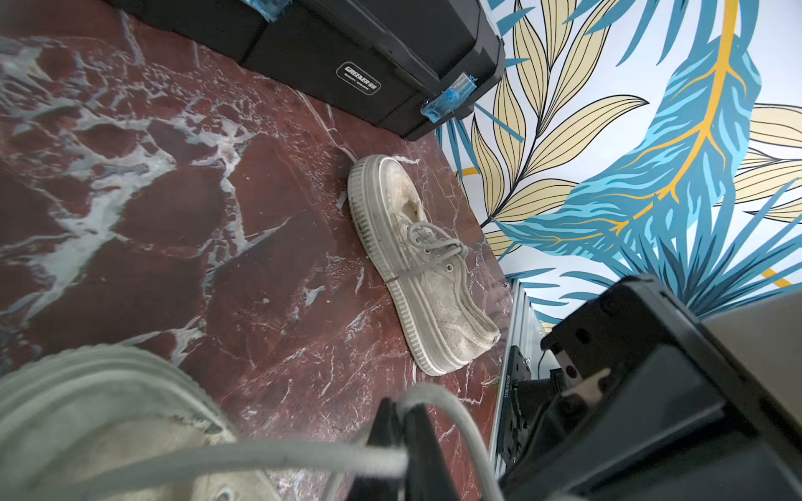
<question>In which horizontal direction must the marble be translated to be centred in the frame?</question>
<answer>right</answer>
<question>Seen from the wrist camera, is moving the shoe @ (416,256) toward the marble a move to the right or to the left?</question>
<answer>left</answer>
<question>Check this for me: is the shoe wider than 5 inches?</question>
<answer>no</answer>
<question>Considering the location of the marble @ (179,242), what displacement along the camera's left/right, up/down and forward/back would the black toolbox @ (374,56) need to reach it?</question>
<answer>left by 4.6 inches; down by 7.1 inches; back by 4.1 inches</answer>
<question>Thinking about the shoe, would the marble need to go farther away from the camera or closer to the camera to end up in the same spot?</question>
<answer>farther</answer>
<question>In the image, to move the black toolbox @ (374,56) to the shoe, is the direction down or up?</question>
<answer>down</answer>
